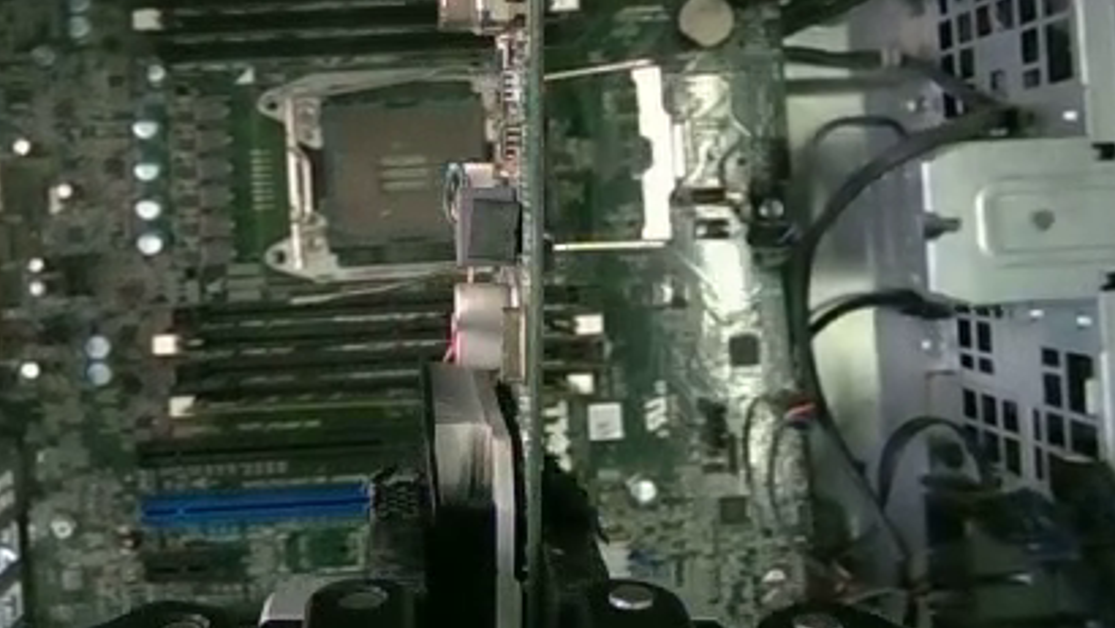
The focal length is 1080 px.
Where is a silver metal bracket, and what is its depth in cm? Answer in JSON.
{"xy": [1037, 218], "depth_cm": 31.6}
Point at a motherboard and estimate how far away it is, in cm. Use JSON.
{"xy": [208, 140], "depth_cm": 38.5}
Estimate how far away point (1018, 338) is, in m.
0.362
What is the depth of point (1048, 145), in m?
0.317
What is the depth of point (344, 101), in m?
0.390
